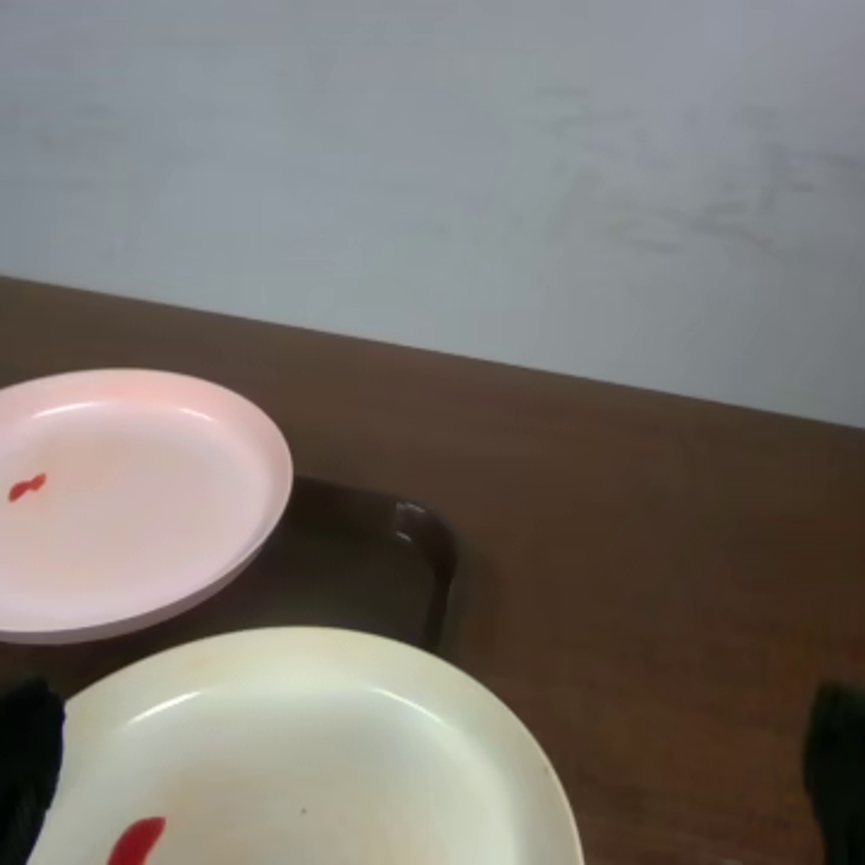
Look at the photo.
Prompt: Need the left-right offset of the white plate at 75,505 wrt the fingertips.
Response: Just about 17.6 centimeters to the left.

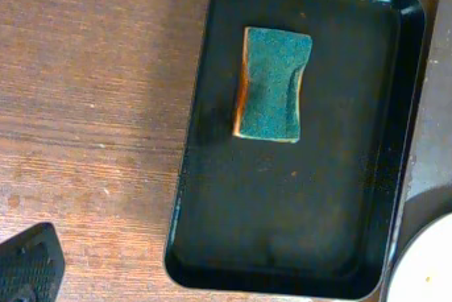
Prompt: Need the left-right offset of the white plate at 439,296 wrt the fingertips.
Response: Just about 16.5 centimeters to the right.

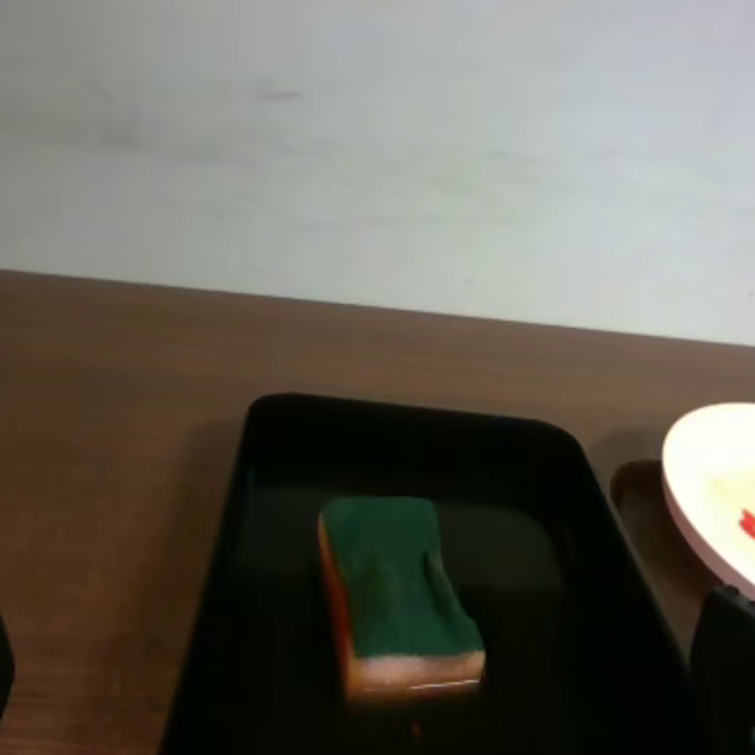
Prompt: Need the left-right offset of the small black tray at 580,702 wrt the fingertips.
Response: Just about 9.4 centimeters to the right.

